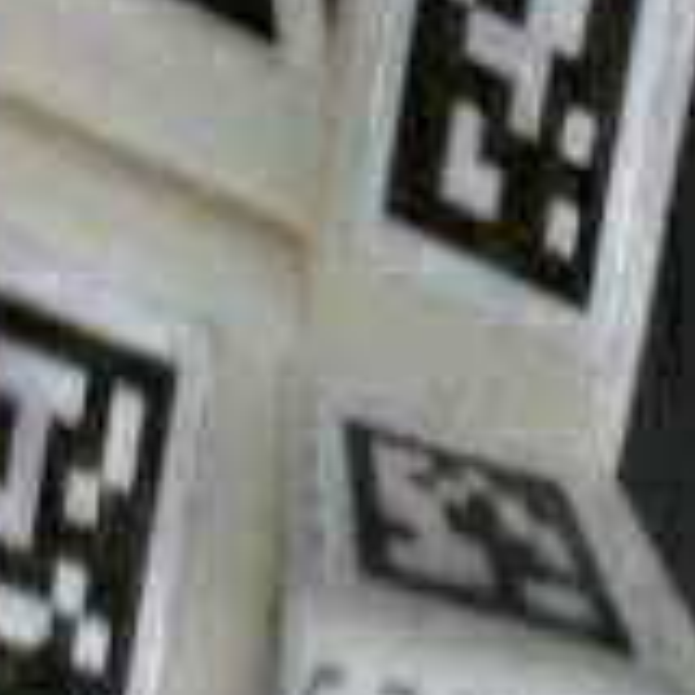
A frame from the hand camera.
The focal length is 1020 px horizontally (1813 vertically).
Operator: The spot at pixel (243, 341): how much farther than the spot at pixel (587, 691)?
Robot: The spot at pixel (243, 341) sits 2.8 centimetres further back.
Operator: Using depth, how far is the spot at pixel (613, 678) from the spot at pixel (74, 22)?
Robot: It's about 6.1 centimetres.
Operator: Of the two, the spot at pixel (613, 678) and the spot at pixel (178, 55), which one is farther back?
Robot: I'd go with the spot at pixel (178, 55).
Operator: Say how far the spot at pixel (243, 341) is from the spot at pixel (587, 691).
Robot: Around 4.0 centimetres, point to point.
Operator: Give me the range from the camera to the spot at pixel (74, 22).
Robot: The spot at pixel (74, 22) sits about 9.9 centimetres away.
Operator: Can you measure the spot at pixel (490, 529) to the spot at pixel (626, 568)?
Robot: About 1.2 centimetres apart.
